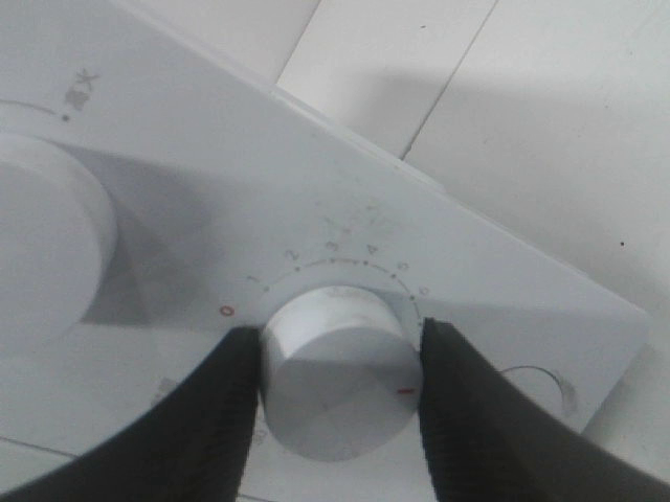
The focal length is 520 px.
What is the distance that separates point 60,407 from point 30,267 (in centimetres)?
4.4

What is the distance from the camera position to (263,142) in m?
0.109

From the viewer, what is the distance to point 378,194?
0.120m

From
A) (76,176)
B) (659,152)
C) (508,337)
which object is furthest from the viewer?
(659,152)

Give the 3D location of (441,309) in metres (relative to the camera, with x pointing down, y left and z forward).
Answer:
(0.020, -0.027, 0.134)

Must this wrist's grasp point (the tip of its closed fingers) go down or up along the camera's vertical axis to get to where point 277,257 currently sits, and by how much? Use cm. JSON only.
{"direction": "up", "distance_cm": 2.5}

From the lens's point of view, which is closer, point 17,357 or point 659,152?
point 17,357

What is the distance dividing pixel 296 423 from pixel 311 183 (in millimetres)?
52

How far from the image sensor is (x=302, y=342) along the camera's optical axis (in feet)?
0.355

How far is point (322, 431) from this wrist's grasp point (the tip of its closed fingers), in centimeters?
1.4

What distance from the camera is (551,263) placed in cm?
13.9

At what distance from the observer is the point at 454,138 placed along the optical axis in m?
0.351

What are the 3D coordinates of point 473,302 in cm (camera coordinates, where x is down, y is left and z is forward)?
(1.9, -3.6, 13.6)

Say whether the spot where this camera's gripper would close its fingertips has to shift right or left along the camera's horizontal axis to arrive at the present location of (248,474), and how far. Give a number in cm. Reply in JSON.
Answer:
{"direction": "left", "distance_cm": 2.3}

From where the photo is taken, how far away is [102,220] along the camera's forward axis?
0.096 meters

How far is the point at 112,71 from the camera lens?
9.9 cm

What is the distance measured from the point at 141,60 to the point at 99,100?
11mm

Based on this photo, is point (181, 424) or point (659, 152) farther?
point (659, 152)

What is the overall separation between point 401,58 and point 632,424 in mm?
398

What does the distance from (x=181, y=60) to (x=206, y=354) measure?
65 millimetres

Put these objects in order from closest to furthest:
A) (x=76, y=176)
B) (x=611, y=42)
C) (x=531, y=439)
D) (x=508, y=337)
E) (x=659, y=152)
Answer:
1. (x=531, y=439)
2. (x=76, y=176)
3. (x=508, y=337)
4. (x=659, y=152)
5. (x=611, y=42)

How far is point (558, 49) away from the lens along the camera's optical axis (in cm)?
29.5

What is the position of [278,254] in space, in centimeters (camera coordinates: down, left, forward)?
(0.5, 1.3, 11.8)

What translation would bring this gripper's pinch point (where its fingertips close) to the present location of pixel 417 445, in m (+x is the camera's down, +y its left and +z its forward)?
(0.028, -0.023, 0.026)

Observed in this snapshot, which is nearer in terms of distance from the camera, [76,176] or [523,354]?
[76,176]

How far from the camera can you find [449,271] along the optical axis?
5.15 inches
